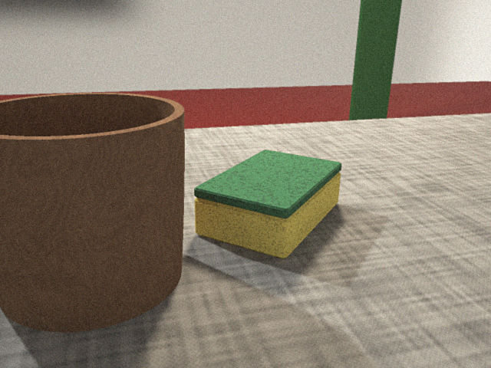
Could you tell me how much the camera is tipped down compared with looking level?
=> 21 degrees.
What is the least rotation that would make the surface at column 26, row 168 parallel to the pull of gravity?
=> 1 degree.
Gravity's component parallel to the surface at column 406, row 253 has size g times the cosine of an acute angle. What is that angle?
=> 90 degrees.
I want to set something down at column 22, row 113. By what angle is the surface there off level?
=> 89 degrees.
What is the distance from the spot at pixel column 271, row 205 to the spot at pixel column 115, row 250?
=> 9.0 cm.
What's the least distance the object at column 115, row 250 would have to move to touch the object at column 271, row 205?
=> 1.8 cm.
